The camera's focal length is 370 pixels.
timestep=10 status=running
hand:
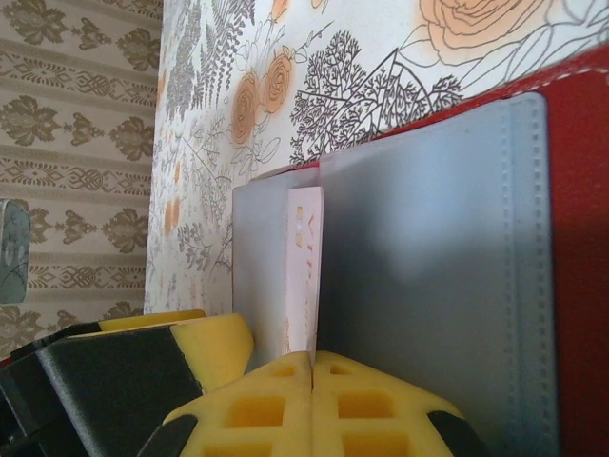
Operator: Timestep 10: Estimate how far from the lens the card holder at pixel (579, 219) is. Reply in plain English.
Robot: The camera sees the card holder at pixel (579, 219) at a depth of 0.060 m.
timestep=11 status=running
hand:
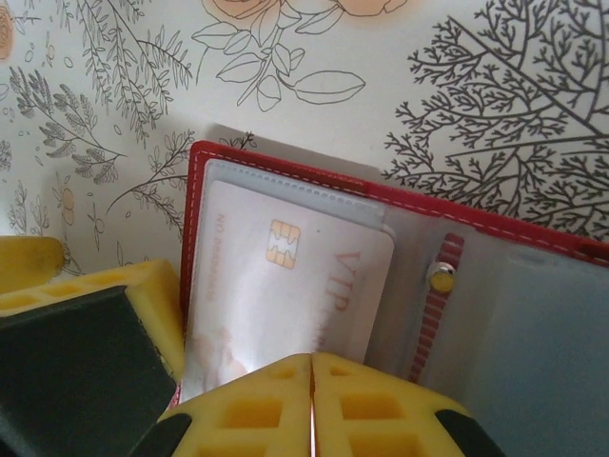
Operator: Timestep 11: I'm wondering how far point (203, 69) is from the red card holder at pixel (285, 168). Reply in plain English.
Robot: Straight-line distance, the red card holder at pixel (285, 168) to point (203, 69): 0.048 m.
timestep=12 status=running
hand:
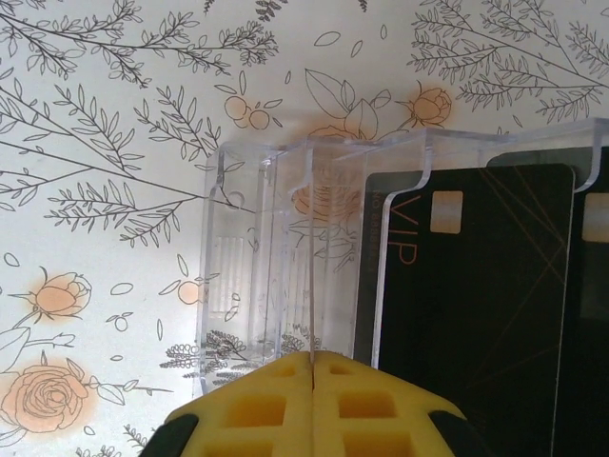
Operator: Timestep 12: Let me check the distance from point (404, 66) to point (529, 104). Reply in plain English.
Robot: The distance of point (404, 66) from point (529, 104) is about 0.069 m.
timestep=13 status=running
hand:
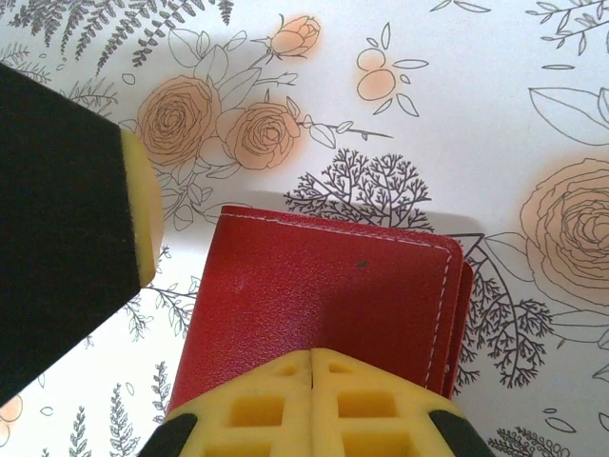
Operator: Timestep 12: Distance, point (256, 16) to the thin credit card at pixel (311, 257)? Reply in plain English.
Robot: Going straight from point (256, 16) to the thin credit card at pixel (311, 257) covers 0.103 m.
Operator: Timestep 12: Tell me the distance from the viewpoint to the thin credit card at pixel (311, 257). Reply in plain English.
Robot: The distance between the camera and the thin credit card at pixel (311, 257) comes out to 0.159 m.
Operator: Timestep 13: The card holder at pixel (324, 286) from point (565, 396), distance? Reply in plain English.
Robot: The card holder at pixel (324, 286) and point (565, 396) are 0.060 m apart.
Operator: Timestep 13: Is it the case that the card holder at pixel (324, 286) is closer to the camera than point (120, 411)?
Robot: yes
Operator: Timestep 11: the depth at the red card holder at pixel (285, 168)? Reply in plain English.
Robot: The depth of the red card holder at pixel (285, 168) is 0.100 m.
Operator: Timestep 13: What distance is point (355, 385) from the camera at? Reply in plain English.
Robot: The distance between the camera and point (355, 385) comes out to 0.073 m.
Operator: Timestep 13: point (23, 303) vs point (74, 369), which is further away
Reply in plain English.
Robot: Of point (23, 303) and point (74, 369), the one with the larger depth is point (74, 369).
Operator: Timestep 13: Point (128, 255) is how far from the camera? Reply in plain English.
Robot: The photo places point (128, 255) at a depth of 0.081 m.
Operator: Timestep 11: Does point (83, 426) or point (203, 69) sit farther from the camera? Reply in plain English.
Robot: Between point (83, 426) and point (203, 69), the more distant from the lens is point (203, 69).
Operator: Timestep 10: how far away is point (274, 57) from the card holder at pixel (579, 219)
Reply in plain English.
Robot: The distance from the card holder at pixel (579, 219) to point (274, 57) is 0.149 m.
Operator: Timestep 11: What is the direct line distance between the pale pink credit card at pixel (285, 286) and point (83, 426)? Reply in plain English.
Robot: The straight-line distance between the pale pink credit card at pixel (285, 286) and point (83, 426) is 0.058 m.
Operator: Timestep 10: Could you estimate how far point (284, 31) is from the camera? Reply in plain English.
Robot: Along the camera's viewing axis, point (284, 31) is 0.165 m out.
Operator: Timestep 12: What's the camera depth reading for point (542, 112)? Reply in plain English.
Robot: The range from the camera to point (542, 112) is 0.184 m.
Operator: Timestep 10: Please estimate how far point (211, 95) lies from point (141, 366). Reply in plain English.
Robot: Measured in 3D, the distance from point (211, 95) to point (141, 366) is 0.205 m.
